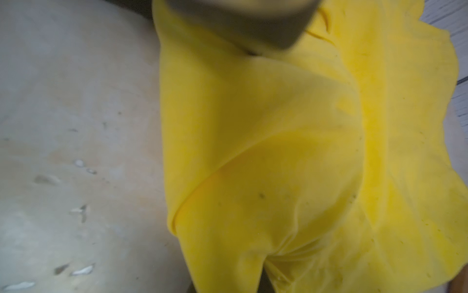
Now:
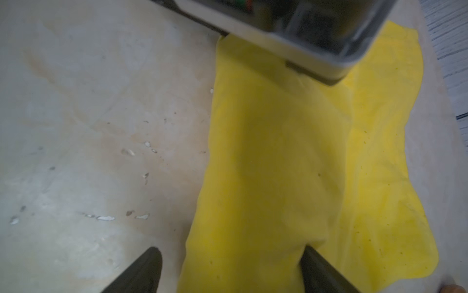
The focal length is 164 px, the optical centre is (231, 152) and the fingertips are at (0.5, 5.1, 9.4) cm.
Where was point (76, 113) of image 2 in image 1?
out of view
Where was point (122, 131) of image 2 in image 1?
[34, 149]
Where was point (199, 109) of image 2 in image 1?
[158, 104]
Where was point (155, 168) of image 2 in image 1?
[96, 196]
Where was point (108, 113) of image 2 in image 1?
[6, 124]
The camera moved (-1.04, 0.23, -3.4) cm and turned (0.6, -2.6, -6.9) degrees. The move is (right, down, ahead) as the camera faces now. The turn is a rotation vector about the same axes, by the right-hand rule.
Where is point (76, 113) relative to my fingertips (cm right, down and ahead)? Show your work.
Same point in image 1: out of view, so can't triangulate
Estimated depth ≈ 10.3 cm
Right of the camera ≈ -9.7 cm
Down from the camera ≈ -2.3 cm
Offset = (right, down, depth) − fingertips = (-9.7, -2.3, 10.3) − (0.5, 5.1, 9.4) = (-10.2, -7.4, 0.9) cm
Between the fingers? no
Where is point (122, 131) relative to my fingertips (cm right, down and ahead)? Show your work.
Same point in image 1: (34, 149)
Lens distortion: small
Corrected for the turn = (34, 149) rotated by (-0.6, 2.6, 6.9) degrees = (53, 129)
Parallax in x = 53 − 122 = -69 px
Pixels from centre = 53 − 231 = -178 px
Depth = (focal length × move right − pixels from centre × move ahead) ÷ parallax = (164 × (-1.04) − (-178) × (-3.4)) ÷ (-69) = (-170.56 − 605.2) ÷ (-69) = -775.76 ÷ (-69) = 11.2 cm
Right of the camera = (x − centre x) × depth ÷ focal length = (122 − 231) × 11.2 ÷ 164 = -7.4 cm
Down from the camera = (y − centre y) × depth ÷ focal length = (131 − 152) × 11.2 ÷ 164 = -1.4 cm
Offset = (right, down, depth) − fingertips = (-7.4, -1.4, 11.2) − (0.5, 5.1, 9.4) = (-7.9, -6.5, 1.8) cm
Between the fingers? no
